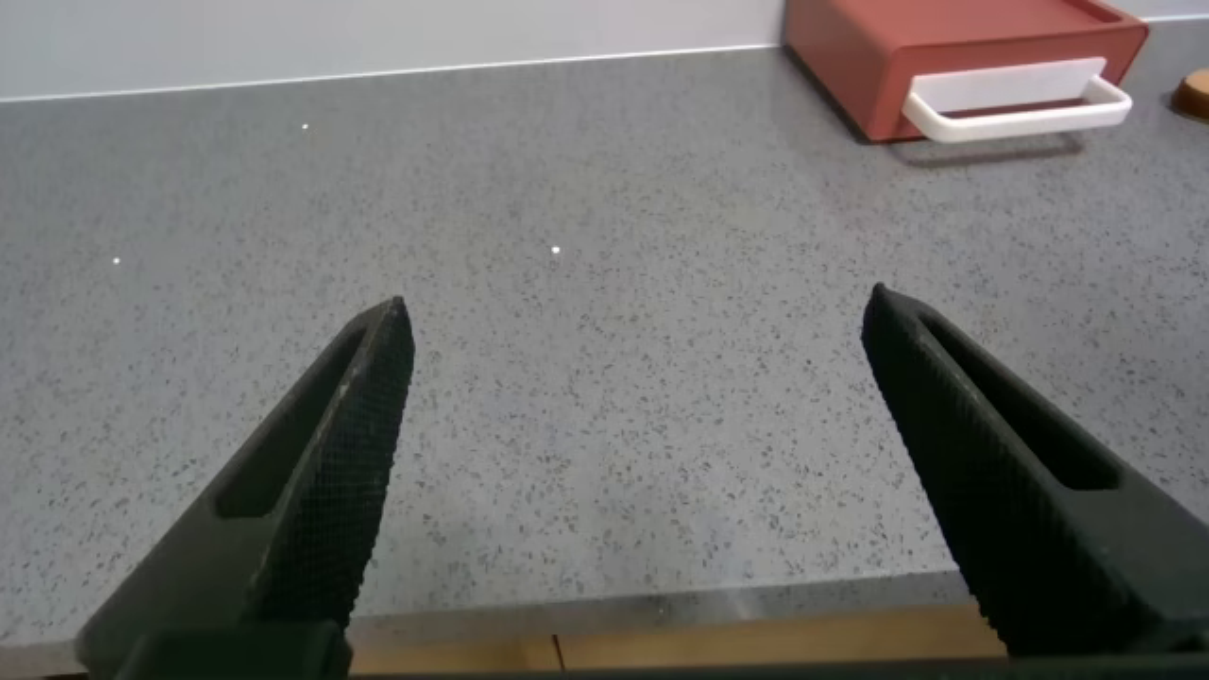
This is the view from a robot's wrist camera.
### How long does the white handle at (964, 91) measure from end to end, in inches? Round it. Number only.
6

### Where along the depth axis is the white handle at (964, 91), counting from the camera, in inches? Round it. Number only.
18

